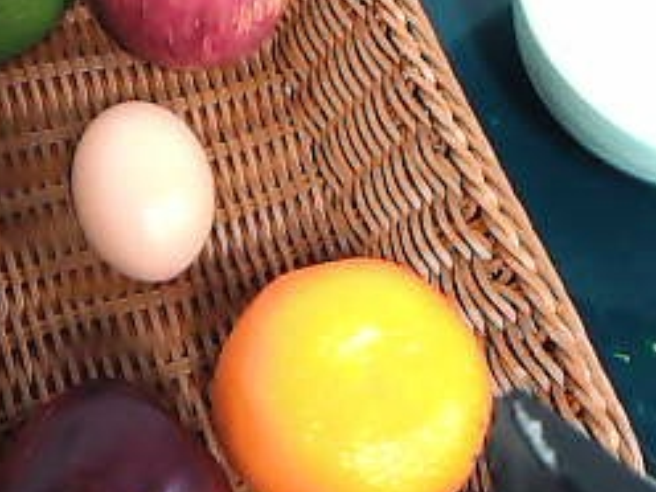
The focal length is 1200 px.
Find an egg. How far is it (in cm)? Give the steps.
Position in the image: (144, 199)
Endpoints: (142, 104), (142, 279)
Size in the image = 279 - 104 = 175 px
Real size ~ 5.6 cm
Depth = focal length * real size / size in the image = 1200 * 5.6 / 175 = 38.4 cm
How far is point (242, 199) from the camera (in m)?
0.407
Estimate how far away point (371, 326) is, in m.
0.327
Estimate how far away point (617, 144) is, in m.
0.391
